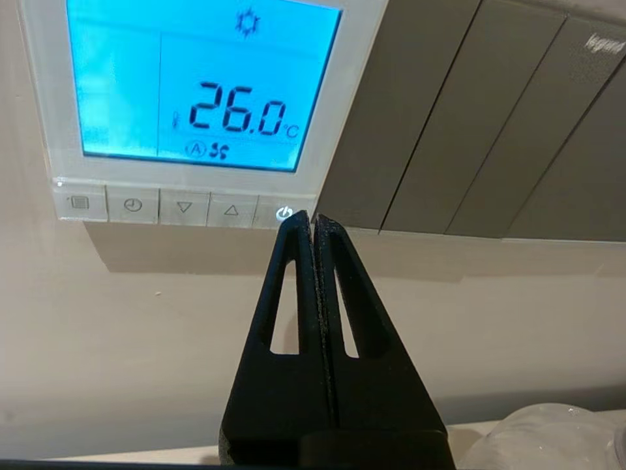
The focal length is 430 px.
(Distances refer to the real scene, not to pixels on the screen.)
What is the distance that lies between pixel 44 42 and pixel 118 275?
4.16 inches

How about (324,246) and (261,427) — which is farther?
(324,246)

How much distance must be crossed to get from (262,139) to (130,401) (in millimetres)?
202

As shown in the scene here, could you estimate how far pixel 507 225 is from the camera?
18.6 centimetres

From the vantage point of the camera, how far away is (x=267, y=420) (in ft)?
0.23

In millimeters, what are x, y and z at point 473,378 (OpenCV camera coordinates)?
(117, 106, 320)

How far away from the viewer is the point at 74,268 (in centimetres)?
17.1

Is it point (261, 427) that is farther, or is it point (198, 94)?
point (198, 94)

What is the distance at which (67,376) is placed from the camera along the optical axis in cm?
22.0

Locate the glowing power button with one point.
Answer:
[284,213]

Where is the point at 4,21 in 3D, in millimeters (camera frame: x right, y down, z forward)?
(-84, -58, 108)

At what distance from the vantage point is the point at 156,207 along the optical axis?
139 millimetres

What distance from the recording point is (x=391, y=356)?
83 millimetres

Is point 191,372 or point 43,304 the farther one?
point 191,372

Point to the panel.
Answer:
(198, 98)

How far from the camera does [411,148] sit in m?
0.15

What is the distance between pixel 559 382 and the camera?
1.176ft

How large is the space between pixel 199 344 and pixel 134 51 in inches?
6.32

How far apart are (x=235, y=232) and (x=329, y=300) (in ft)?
0.29
